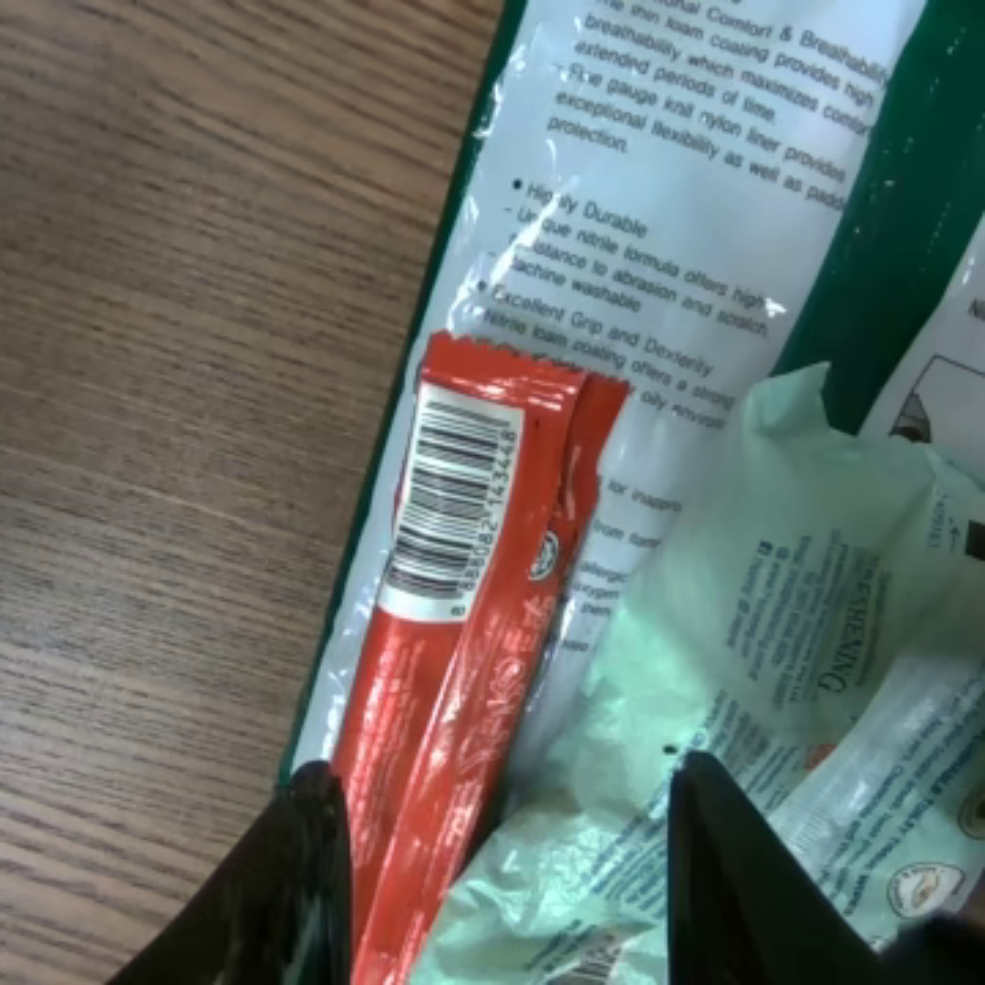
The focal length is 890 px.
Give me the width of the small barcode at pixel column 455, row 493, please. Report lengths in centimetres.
1.5 centimetres
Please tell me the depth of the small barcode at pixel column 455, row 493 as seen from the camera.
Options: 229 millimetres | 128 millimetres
128 millimetres
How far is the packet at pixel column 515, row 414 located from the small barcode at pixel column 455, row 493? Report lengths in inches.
0.6 inches
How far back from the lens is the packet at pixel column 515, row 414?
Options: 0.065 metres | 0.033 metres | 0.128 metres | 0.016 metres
0.128 metres
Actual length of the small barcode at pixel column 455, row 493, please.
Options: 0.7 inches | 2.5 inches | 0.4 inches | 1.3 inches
1.3 inches
